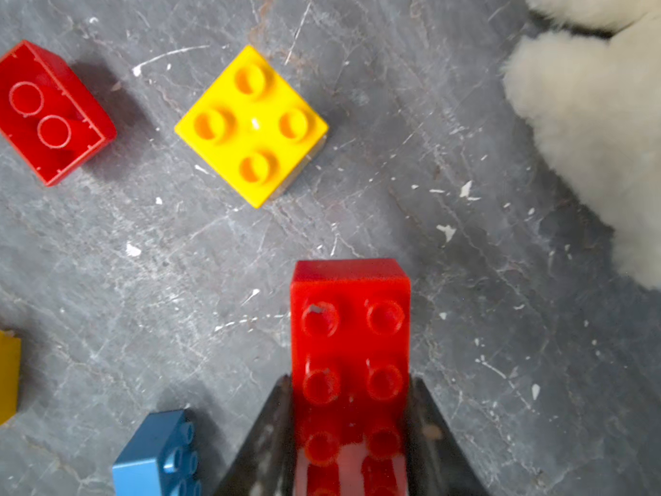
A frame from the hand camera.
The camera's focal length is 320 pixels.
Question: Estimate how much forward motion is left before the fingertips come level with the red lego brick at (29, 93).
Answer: 8 cm

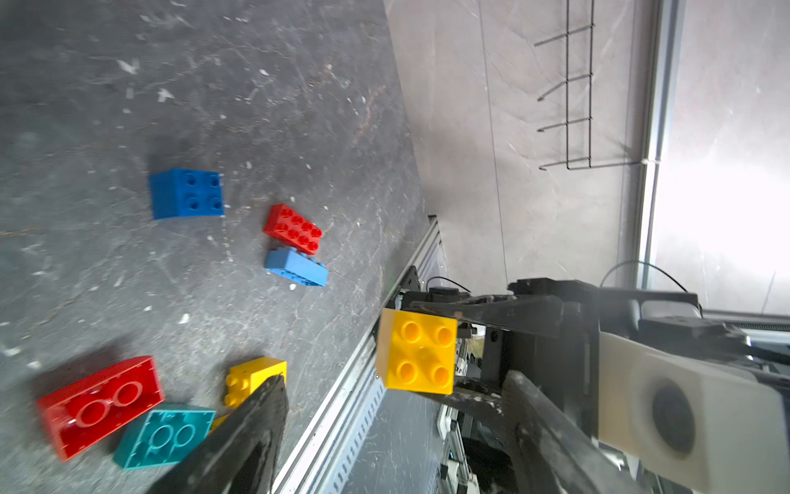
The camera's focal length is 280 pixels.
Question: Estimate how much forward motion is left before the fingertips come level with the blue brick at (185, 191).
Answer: 13 cm

